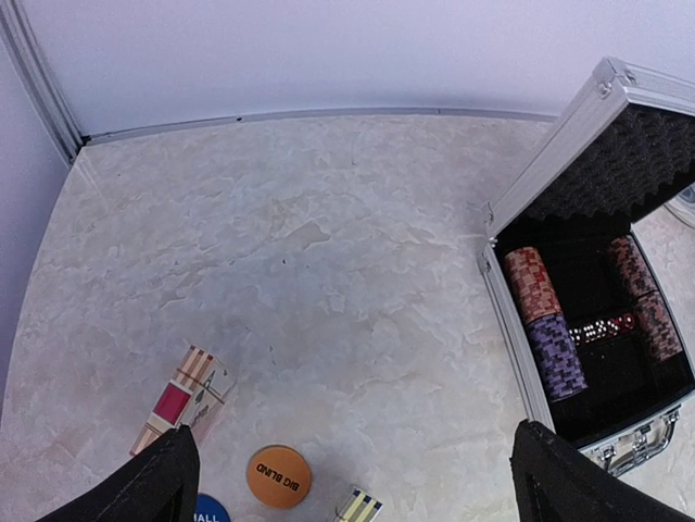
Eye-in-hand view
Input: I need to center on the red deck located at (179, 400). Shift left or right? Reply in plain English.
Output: Relative to the end effector, the red deck located at (179, 400) falls on the left.
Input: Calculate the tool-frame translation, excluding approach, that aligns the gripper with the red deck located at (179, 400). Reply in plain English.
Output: In gripper coordinates, pointing the fingers straight at the red deck located at (179, 400) calls for a shift of 4.4 inches left and 3.7 inches down.
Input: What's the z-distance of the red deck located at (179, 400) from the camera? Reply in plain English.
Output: The red deck located at (179, 400) lies at roughly 8.8 inches from the camera.
